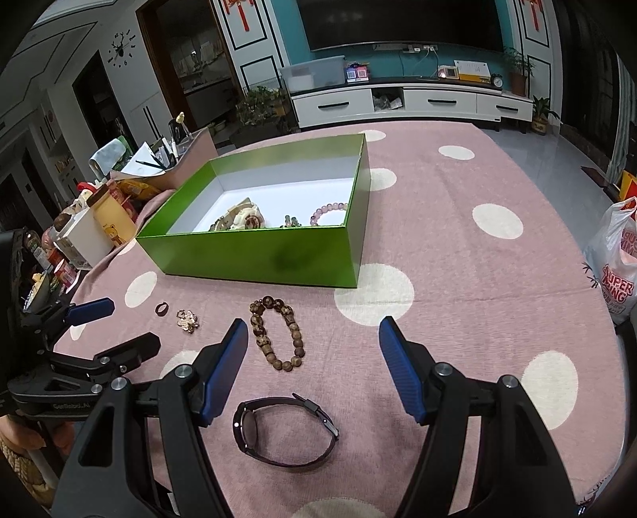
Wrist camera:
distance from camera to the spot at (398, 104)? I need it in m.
1.522
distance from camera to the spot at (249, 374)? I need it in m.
0.186
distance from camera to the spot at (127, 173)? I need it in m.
0.411
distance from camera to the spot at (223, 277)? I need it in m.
0.265
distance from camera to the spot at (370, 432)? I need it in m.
0.135
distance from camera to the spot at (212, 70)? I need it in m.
2.879
